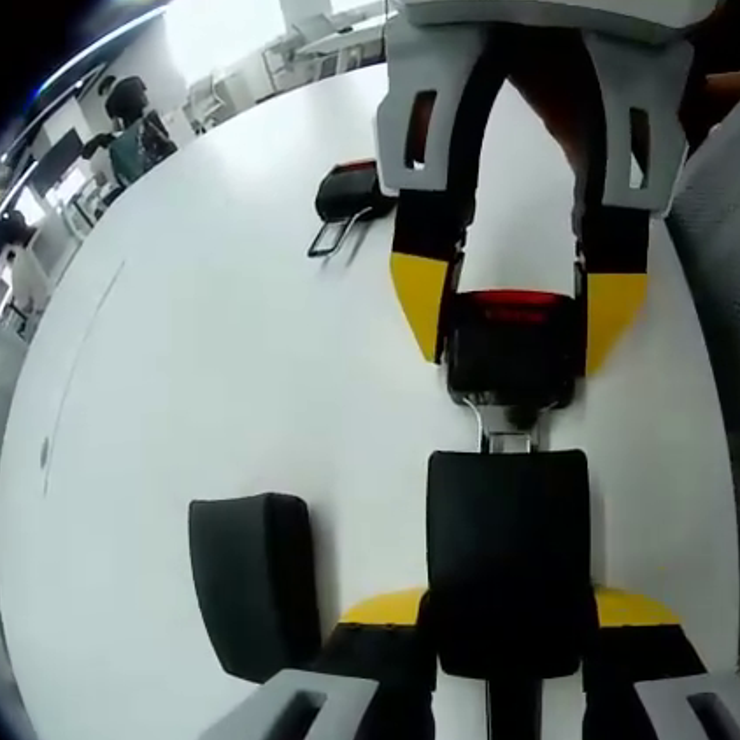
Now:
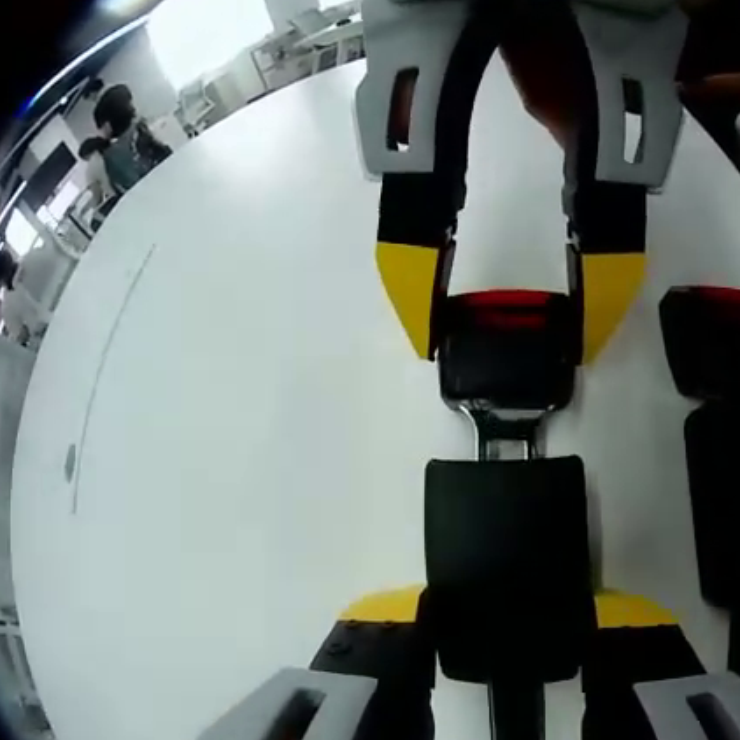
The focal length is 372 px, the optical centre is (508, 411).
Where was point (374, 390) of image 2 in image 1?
[221, 420]
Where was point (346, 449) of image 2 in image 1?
[199, 467]
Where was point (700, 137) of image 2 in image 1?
hidden
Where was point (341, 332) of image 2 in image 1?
[212, 367]
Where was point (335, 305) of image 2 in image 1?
[213, 342]
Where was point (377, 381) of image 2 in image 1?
[224, 412]
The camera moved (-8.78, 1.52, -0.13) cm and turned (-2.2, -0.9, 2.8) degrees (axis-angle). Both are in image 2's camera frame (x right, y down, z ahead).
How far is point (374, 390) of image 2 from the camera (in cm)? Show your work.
Same point in image 1: (221, 420)
Lens distortion: too large to triangulate
Depth by eye ≈ 15.5 cm
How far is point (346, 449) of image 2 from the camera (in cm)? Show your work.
Same point in image 1: (199, 467)
Lens distortion: too large to triangulate
Depth by eye ≈ 14.6 cm
